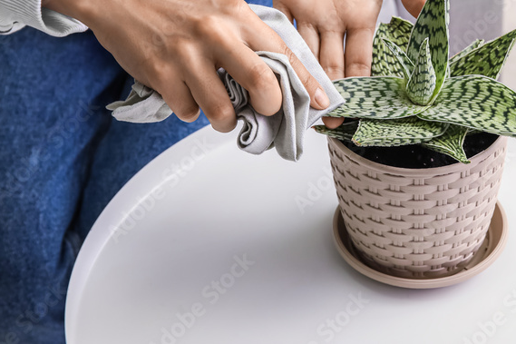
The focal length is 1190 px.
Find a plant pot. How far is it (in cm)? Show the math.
Location: (417, 211)
Edges: (341, 211), (493, 211)
Size in pixels = 493 - 341 = 152 px
Actual size: about 11.4 cm
Depth = focal length * actual size / size in pixels = 1190 * 11.4 / 152 = 89.2 cm
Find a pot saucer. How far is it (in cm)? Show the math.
Location: (414, 283)
Edges: (345, 260), (503, 249)
Size in pixels = sqrt((503 - 345)^2 + (260 - 249)^2) = 158 px
Actual size: about 12.6 cm
Depth = focal length * actual size / size in pixels = 1190 * 12.6 / 158 = 94.9 cm
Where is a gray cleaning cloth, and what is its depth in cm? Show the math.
Location: (247, 117)
Edges: (114, 115), (334, 86)
Size in pixels = sqrt((334 - 114)^2 + (115 - 86)^2) = 222 px
Actual size: about 16.6 cm
Depth = focal length * actual size / size in pixels = 1190 * 16.6 / 222 = 89.0 cm
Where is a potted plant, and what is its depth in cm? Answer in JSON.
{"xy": [425, 142], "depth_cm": 86.9}
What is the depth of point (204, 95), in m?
0.891
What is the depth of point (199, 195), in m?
1.031
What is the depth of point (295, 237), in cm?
98.9
